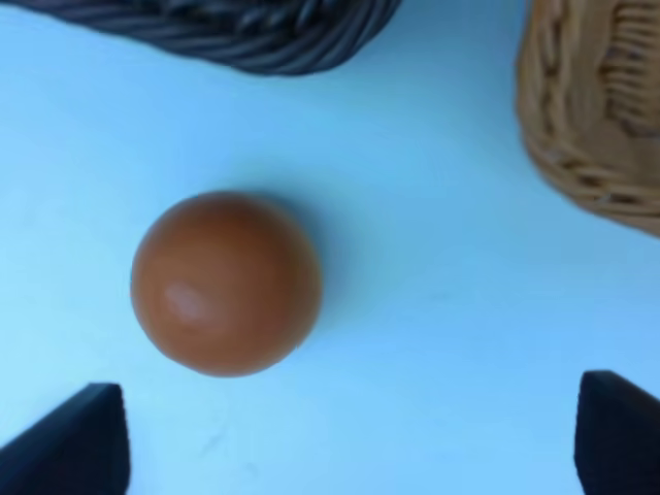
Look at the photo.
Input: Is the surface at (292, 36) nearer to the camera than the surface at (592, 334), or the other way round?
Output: The surface at (292, 36).
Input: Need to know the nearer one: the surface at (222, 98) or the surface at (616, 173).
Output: The surface at (616, 173).
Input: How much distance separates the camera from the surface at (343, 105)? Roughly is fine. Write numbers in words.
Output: Twenty-four centimetres.
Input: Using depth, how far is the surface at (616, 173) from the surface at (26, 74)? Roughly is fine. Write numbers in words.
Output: Twenty-two centimetres.
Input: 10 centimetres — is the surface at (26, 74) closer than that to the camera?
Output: No.
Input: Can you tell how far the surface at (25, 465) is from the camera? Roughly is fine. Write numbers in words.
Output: Nine centimetres.
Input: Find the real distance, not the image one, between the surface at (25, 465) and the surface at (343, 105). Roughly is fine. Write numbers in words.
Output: Nineteen centimetres.
